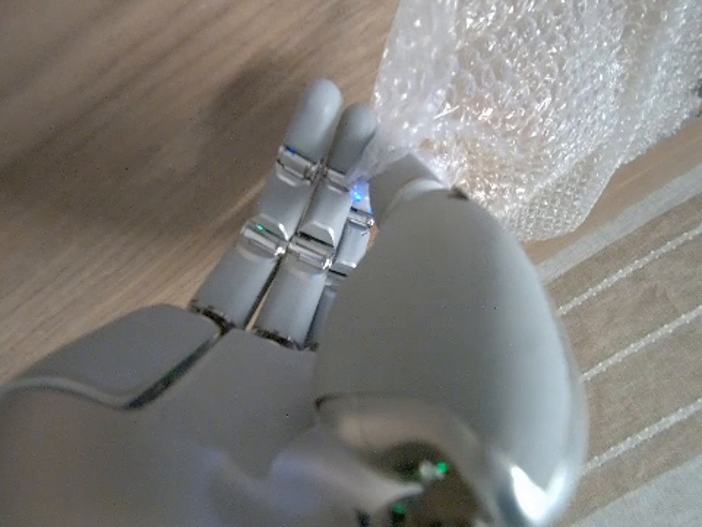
[request] i need the depth for the surface at (176, 193)
a: 25.9cm
b: 16.1cm
[reply] b: 16.1cm
[request] What is the distance between the camera and the surface at (206, 44)?
a: 8.0cm
b: 5.3cm
c: 12.0cm
d: 18.0cm
[reply] c: 12.0cm
[request] camera to the surface at (38, 277) distance pls
a: 16.5cm
b: 9.4cm
[reply] a: 16.5cm
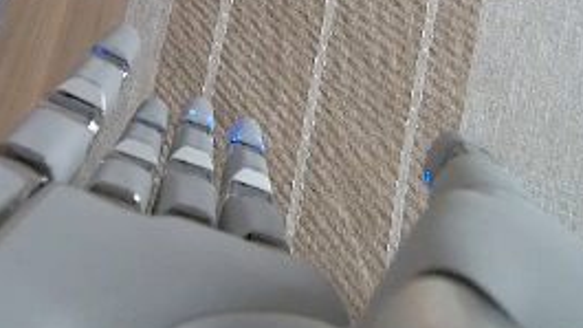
[request] i need the depth for the surface at (357, 117)
a: 77.5cm
b: 50.9cm
c: 33.4cm
[reply] b: 50.9cm
[request] What is the distance between the camera and the surface at (196, 36)?
a: 6.9cm
b: 13.2cm
c: 47.5cm
d: 25.0cm
[reply] c: 47.5cm
[request] camera to the surface at (82, 29) distance pls
a: 34.5cm
b: 156.8cm
c: 16.2cm
d: 73.6cm
[reply] a: 34.5cm
